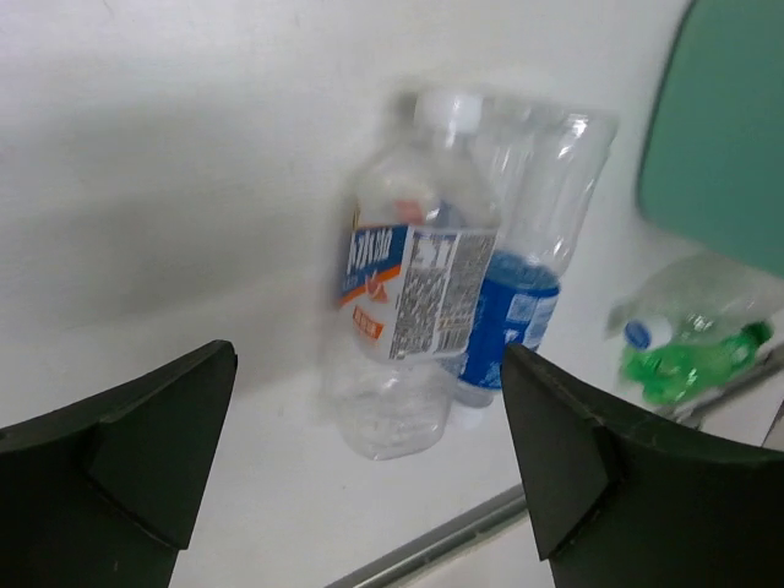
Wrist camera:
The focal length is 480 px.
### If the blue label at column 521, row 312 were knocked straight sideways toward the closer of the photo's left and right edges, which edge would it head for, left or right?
Right

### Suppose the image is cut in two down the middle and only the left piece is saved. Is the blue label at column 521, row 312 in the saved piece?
No

